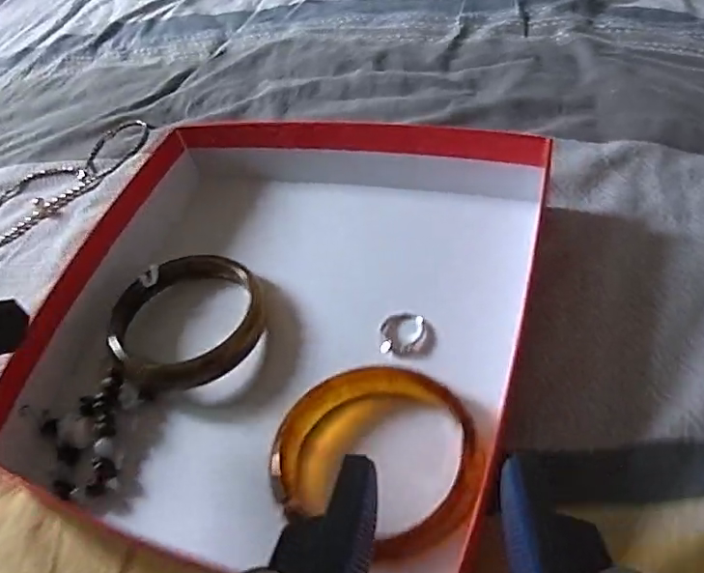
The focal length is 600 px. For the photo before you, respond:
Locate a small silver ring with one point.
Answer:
(406, 335)

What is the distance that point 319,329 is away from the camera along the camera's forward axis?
0.25 m

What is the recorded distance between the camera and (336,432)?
0.710 ft

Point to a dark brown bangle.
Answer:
[188, 333]

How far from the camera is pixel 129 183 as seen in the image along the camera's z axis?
0.29 meters

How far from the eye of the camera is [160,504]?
0.693 ft

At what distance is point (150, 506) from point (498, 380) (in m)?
0.14

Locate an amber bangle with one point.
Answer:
(377,459)

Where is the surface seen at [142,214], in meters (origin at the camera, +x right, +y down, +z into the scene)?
(-0.112, -0.038, 0.301)

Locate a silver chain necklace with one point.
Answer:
[53,208]

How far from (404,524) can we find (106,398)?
0.452ft

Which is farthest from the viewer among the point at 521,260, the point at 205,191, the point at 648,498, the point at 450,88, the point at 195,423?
the point at 450,88

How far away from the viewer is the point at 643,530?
0.538ft

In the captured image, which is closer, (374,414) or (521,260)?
(374,414)

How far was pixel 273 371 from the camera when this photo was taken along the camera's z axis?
243 mm

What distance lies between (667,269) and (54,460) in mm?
286

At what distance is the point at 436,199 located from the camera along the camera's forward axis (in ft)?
0.94

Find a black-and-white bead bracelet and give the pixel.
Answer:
[92, 440]

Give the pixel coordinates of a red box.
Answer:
(516, 282)

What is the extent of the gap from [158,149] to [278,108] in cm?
10.8

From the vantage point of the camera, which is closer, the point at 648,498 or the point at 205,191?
the point at 648,498

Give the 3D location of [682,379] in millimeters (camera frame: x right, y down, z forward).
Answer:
(124, 34, 197)

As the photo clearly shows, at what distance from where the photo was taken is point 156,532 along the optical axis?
0.668ft
